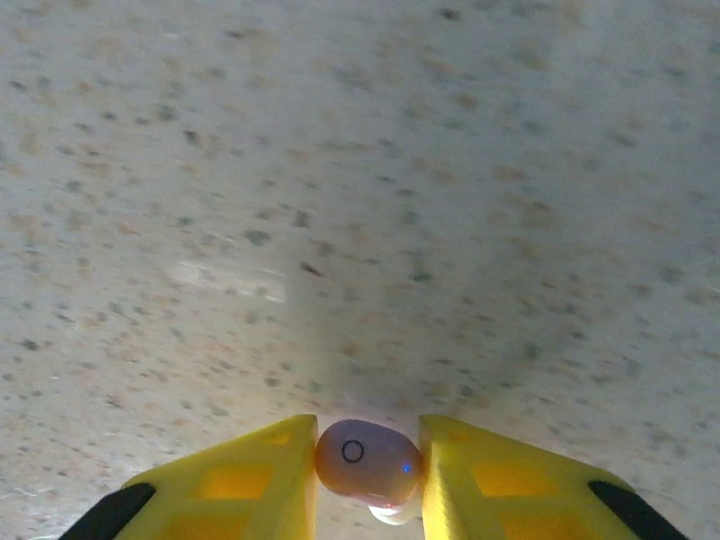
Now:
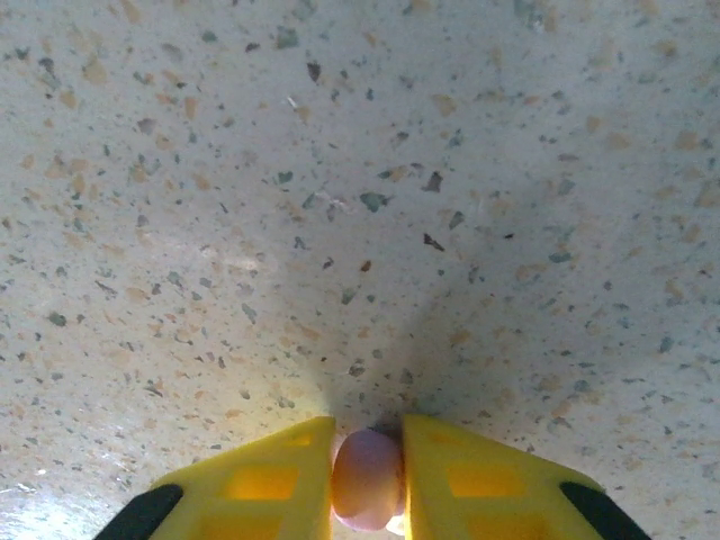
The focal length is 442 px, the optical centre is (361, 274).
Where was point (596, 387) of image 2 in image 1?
[479, 392]
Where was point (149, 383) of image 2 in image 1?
[108, 397]
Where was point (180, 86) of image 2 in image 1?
[94, 154]
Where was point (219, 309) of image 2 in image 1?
[153, 332]
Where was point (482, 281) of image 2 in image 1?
[358, 301]
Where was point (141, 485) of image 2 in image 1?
[115, 488]
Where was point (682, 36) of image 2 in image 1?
[474, 89]
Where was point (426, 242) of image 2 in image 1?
[306, 269]
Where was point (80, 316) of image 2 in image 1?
[47, 342]
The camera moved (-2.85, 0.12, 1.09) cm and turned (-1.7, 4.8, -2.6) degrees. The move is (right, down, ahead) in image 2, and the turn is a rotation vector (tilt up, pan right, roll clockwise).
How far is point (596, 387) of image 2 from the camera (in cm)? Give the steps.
Match in image 1: (479, 392)
Lens distortion: small
With the camera's turn undone = (479, 392) rotated by (1.7, -4.8, 2.6) degrees = (434, 380)
Shift in x = 434 - 596 = -162 px
Pixels from centre = 434 - 361 = 73 px
Depth = (focal length * move right - pixels from centre * move ahead) / shift = (442 * (-2.85) - 73 * 1.09) / (-162) = (-1259.7 - 79.57) / (-162) = -1339.27 / (-162) = 8.3 cm
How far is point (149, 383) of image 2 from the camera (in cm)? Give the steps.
Match in image 1: (108, 397)
Lens distortion: small
With the camera's turn undone = (108, 397) rotated by (1.7, -4.8, 2.6) degrees = (53, 376)
Shift in x = 53 - 149 = -96 px
Pixels from centre = 53 - 361 = -308 px
Depth = (focal length * move right - pixels from centre * move ahead) / shift = (442 * (-2.85) - (-308) * 1.09) / (-96) = (-1259.7 - (-335.72)) / (-96) = -923.98 / (-96) = 9.6 cm
